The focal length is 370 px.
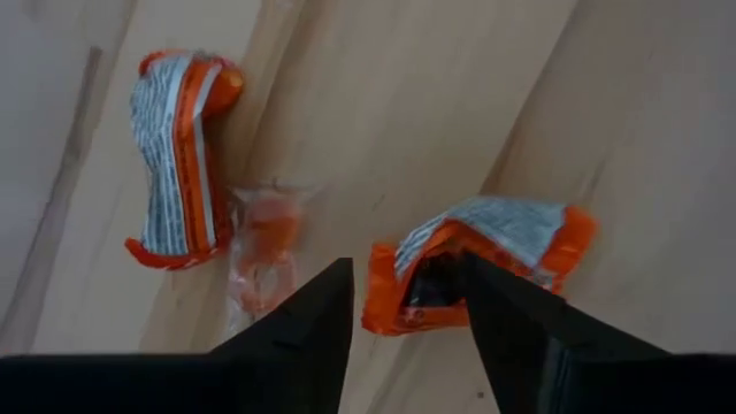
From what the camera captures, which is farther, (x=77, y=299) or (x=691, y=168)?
(x=77, y=299)

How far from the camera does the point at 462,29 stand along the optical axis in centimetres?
11.7

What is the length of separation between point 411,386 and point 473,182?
0.256 feet

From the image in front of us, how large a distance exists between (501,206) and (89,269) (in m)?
0.15

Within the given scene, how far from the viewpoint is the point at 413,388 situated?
0.14m

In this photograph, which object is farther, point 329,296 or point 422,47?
point 422,47

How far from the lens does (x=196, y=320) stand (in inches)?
5.57

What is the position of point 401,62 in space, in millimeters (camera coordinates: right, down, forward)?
(10, -48, 120)

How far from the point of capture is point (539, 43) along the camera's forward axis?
11.5 centimetres

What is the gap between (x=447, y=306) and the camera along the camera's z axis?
0.11 metres

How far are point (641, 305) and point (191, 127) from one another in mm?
156

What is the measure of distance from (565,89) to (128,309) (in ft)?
0.58

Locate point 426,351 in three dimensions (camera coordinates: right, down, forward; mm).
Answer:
(20, 51, 134)

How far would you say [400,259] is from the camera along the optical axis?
0.11 m

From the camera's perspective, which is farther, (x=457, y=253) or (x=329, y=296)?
(x=457, y=253)

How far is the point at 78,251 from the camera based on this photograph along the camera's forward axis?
5.59 inches

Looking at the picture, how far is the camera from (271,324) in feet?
0.22

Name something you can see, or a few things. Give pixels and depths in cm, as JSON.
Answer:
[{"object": "orange candy", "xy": [505, 230], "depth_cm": 10.2}]
